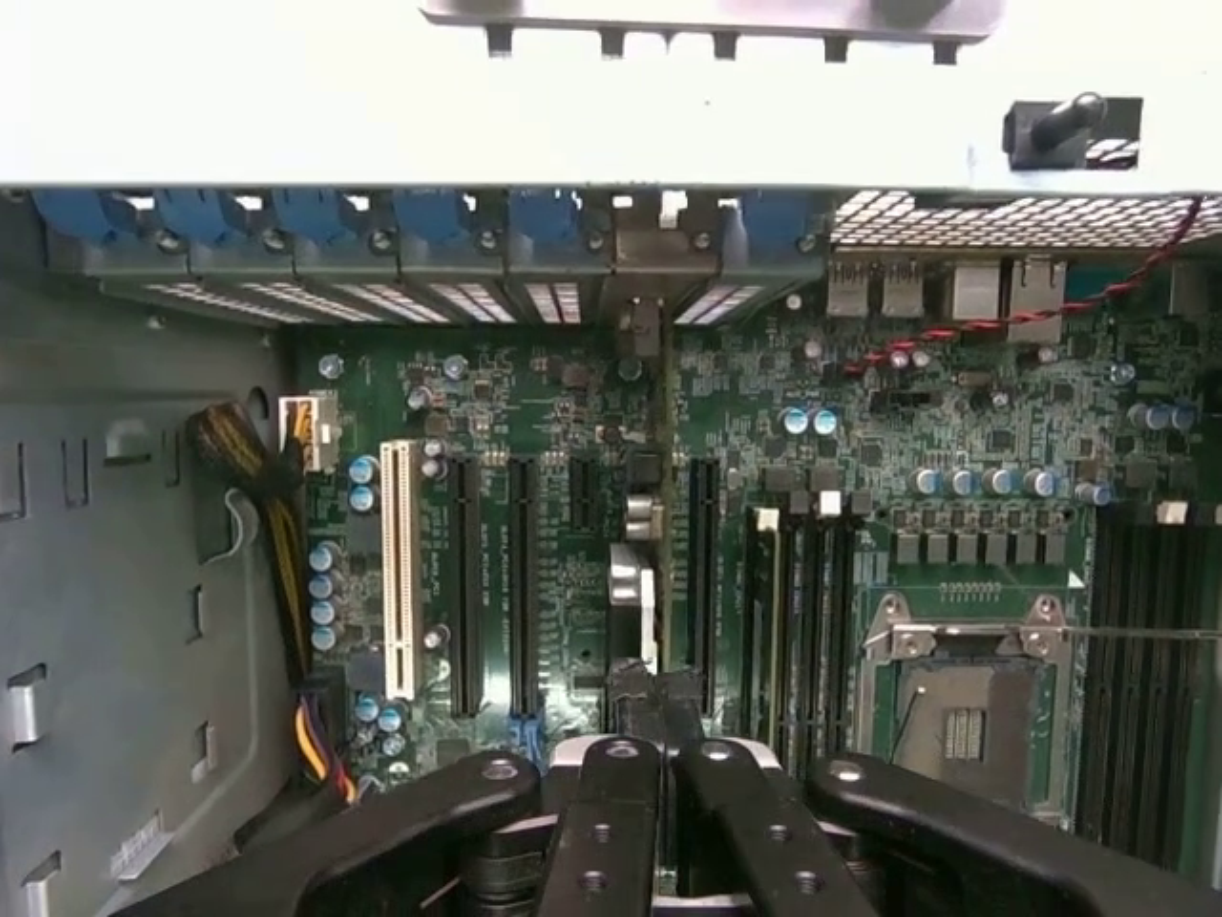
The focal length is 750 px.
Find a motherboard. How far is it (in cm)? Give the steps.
Location: (863, 507)
Edges: (312, 564), (1183, 555)
Size in pixels = sqrt((1183 - 312)^2 + (564 - 555)^2) = 871 px
True size ≈ 30.2 cm
Distance = focal length * true size / size in pixels = 750 * 30.2 / 871 = 26.0 cm
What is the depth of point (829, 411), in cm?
25.0
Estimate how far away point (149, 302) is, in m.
0.168
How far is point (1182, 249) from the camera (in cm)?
21.9
